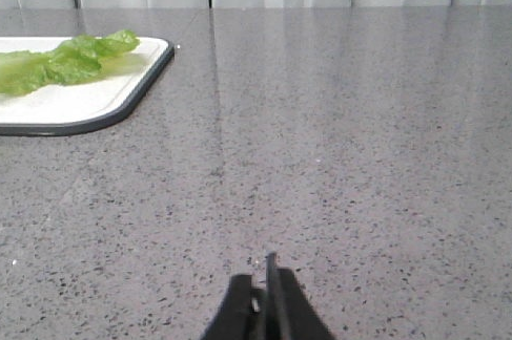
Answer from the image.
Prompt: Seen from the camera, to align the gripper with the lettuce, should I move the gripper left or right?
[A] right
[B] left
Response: [B]

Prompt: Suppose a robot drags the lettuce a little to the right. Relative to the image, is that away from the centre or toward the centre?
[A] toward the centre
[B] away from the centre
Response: [A]

